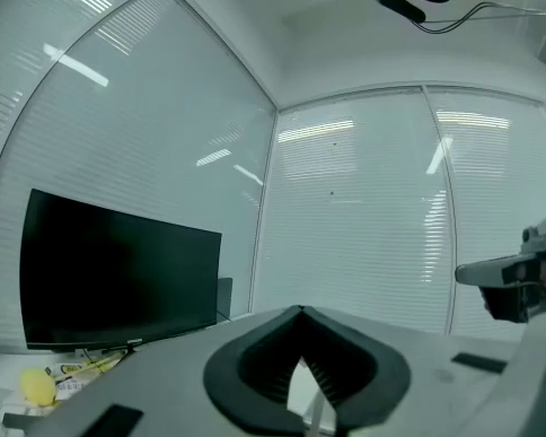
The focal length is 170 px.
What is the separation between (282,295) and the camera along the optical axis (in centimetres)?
99.4

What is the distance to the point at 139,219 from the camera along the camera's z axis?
0.44 m

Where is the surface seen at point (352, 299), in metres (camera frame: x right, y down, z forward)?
(0.413, 0.434, 0.784)

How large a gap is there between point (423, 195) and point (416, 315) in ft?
2.07

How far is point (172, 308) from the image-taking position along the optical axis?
489 mm

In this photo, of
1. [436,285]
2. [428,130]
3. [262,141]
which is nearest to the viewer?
[436,285]

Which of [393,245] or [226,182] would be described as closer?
[393,245]

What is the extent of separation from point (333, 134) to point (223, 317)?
1326 mm

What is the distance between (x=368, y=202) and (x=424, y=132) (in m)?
0.60

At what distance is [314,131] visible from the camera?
1148 millimetres

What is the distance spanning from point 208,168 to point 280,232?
22.59 inches

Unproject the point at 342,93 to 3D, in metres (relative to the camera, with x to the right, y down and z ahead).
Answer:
(0.504, -0.974, 1.075)

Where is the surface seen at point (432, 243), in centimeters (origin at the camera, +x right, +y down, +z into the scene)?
(79.5, 12.1, 63.3)

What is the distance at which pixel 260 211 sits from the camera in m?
1.21

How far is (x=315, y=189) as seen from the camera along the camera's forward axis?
1.04 m

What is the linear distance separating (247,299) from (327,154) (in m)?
1.11

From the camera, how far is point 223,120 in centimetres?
92.7

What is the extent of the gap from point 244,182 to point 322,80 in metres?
1.17

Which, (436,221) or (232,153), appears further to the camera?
(232,153)

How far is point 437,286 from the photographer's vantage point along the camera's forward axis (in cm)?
57.7

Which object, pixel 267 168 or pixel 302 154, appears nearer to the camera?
pixel 302 154

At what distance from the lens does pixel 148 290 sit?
438mm

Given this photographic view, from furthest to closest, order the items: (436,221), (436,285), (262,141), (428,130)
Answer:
(262,141) → (428,130) → (436,221) → (436,285)
